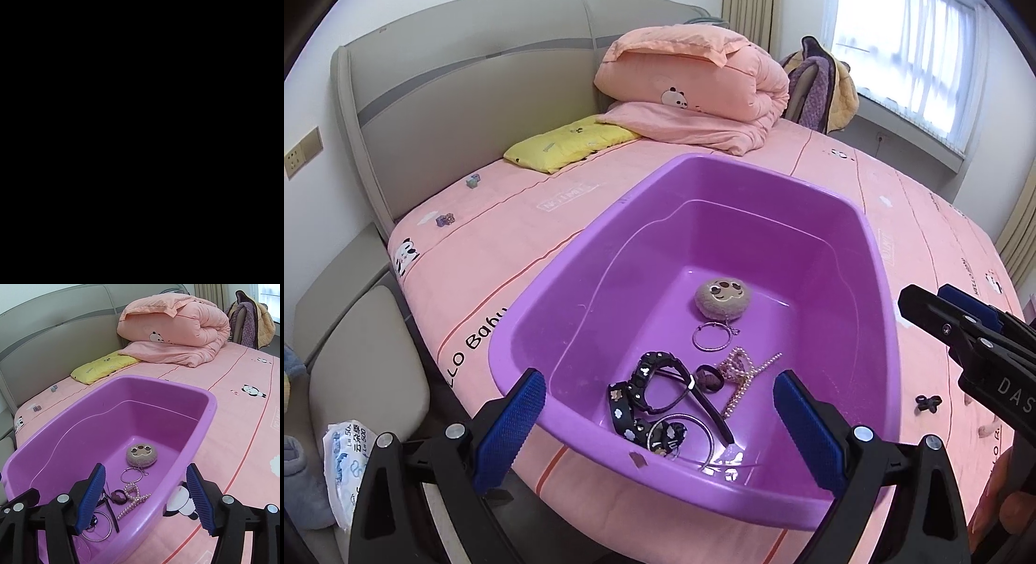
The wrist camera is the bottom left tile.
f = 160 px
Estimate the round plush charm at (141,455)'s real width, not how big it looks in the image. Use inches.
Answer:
Around 3.0 inches across.
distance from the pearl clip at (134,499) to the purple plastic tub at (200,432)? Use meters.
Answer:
Around 0.207 meters, point to point.
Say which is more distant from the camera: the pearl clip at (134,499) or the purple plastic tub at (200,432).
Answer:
The pearl clip is the more distant one.
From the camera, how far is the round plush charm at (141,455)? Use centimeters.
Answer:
Estimated at 38.3 centimeters.
